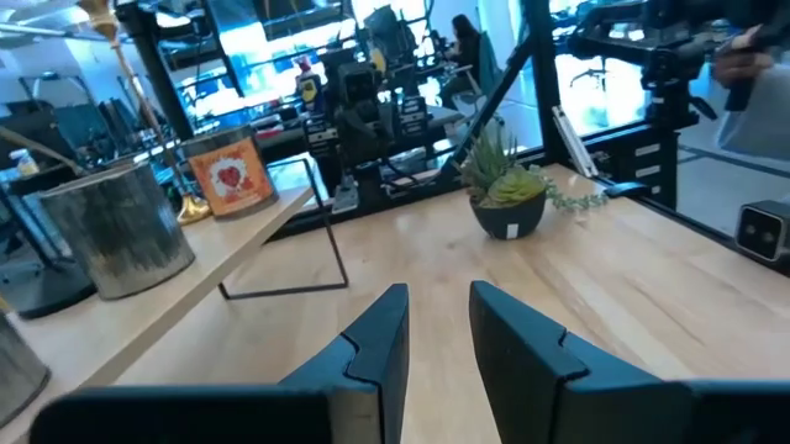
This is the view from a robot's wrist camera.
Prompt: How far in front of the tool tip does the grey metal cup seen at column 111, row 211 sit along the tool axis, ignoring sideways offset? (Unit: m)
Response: Roughly 0.171 m.

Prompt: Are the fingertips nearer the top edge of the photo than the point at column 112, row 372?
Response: Yes.

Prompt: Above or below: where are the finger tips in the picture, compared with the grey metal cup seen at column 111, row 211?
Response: Below.

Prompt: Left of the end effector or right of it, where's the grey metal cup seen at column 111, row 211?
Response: Left.

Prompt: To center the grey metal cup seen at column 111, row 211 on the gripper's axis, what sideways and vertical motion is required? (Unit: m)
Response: 0.215 m to the left and 0.031 m down.

